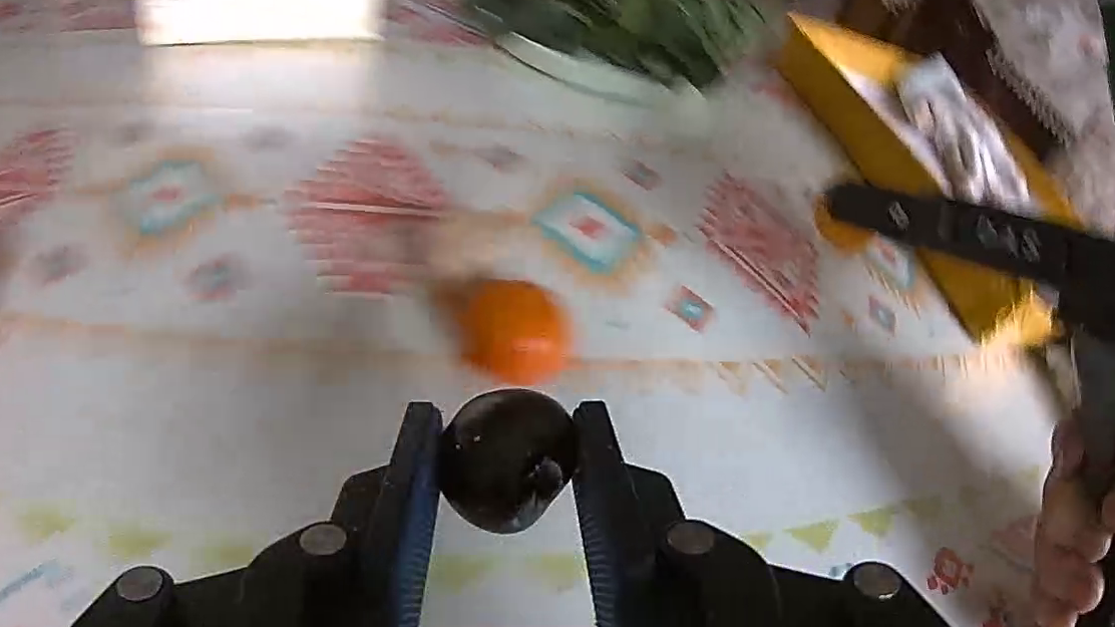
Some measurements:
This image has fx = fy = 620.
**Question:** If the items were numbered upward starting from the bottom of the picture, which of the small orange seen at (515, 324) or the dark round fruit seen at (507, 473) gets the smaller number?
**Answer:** the dark round fruit

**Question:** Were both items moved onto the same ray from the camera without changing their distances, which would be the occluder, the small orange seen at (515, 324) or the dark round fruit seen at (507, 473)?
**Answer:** the dark round fruit

